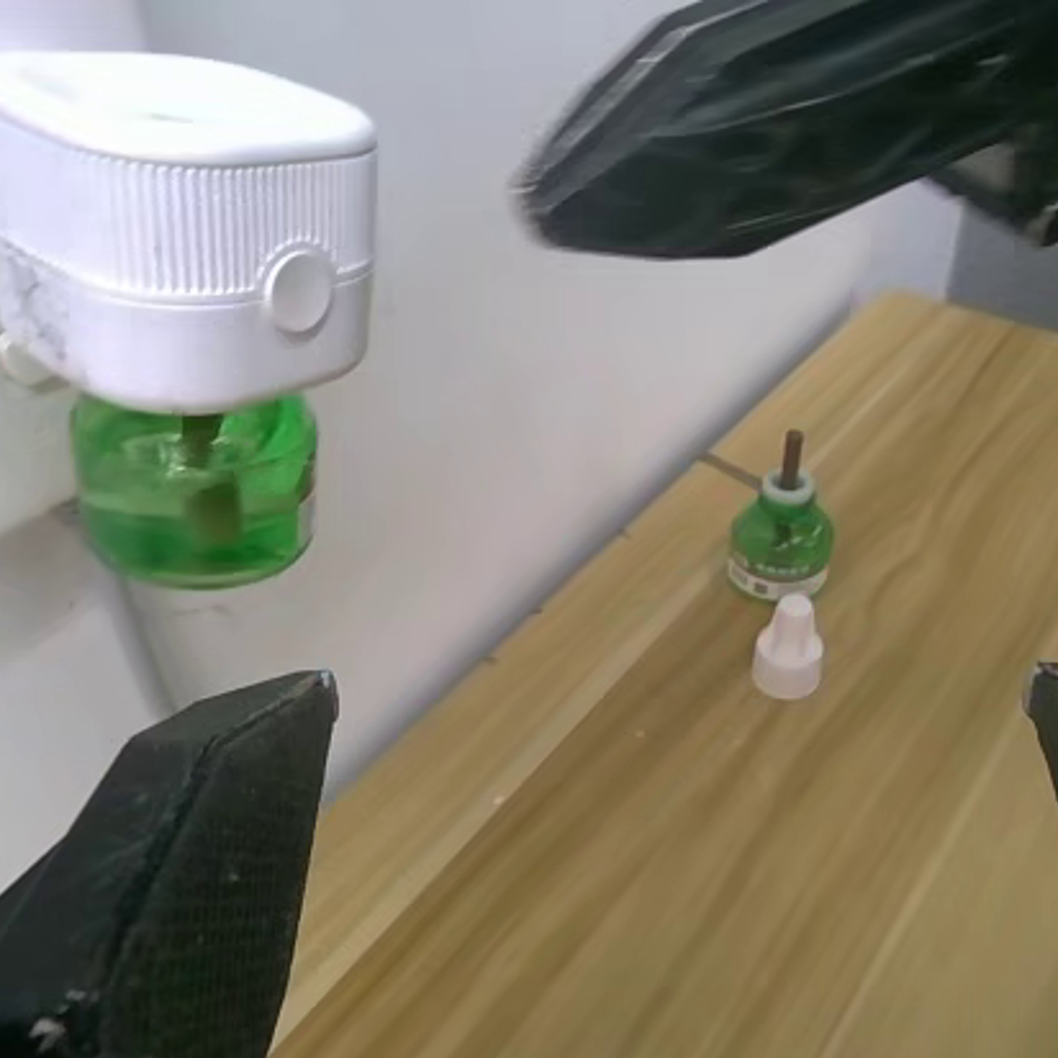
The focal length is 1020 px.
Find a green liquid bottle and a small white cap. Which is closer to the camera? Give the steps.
Green liquid bottle: pixel (193, 489), depth ≈ 17.7 cm
Small white cap: pixel (787, 653), depth ≈ 38.3 cm
Comparison: 17.7 < 38.3
Closer: green liquid bottle
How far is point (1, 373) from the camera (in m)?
0.189
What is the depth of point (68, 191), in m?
0.142
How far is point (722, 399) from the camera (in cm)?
53.6
